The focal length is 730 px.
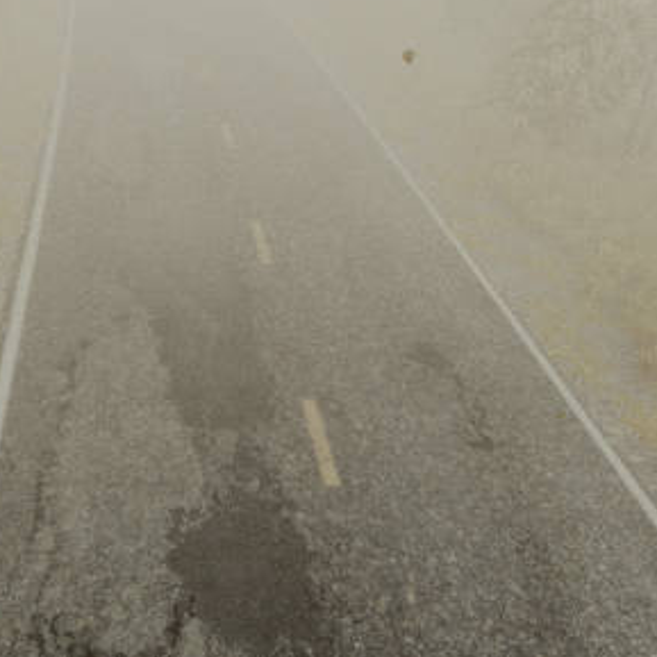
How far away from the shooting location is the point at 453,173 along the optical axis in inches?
666

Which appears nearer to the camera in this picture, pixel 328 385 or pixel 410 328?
pixel 328 385

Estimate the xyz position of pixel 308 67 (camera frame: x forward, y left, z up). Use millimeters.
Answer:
(22492, 701, 7262)

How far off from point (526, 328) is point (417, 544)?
5.38 m

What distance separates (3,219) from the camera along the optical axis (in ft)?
40.3

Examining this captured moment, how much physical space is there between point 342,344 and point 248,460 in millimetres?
2779

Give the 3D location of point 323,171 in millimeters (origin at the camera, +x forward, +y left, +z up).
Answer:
(15522, 156, 3039)

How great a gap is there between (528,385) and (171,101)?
1179 centimetres

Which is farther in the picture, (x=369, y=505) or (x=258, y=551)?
(x=369, y=505)

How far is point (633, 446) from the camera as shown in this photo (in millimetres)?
9544

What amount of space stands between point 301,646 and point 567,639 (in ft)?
8.09

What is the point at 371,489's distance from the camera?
770 centimetres

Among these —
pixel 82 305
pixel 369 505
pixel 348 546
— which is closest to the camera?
pixel 348 546

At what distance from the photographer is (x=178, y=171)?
1441cm

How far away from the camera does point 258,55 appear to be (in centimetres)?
2258

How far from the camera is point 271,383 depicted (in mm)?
9059

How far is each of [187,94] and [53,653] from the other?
1545cm

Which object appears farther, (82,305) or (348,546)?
(82,305)

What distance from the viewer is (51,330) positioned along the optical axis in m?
9.45

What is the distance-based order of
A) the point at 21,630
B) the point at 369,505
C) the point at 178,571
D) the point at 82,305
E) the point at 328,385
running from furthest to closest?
the point at 82,305 → the point at 328,385 → the point at 369,505 → the point at 178,571 → the point at 21,630

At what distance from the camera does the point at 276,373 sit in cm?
923

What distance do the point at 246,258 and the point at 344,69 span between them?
1344 cm

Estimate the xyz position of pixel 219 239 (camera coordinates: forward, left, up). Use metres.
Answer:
(12.20, 1.82, 1.38)
